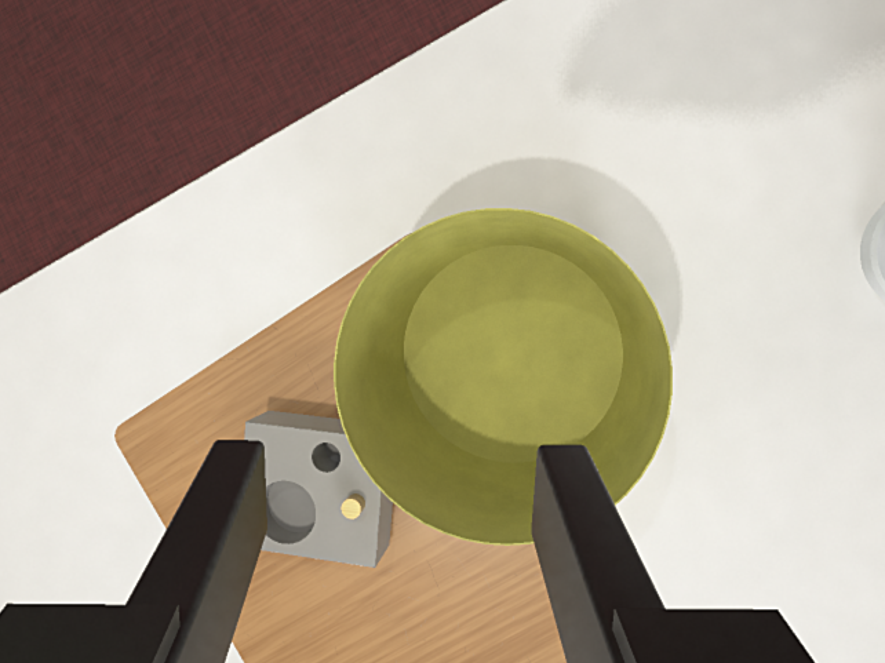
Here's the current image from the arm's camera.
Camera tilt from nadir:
10 degrees
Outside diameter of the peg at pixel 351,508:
0.015 metres
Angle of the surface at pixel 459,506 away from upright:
5 degrees
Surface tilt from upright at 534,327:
90 degrees
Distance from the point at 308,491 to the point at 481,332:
0.178 metres
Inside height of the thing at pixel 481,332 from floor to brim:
0.130 metres
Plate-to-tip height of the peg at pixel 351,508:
0.013 metres
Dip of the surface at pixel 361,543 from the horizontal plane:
0 degrees
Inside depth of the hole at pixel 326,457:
0.032 metres
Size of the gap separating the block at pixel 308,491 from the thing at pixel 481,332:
0.013 metres
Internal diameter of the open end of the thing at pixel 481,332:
0.199 metres
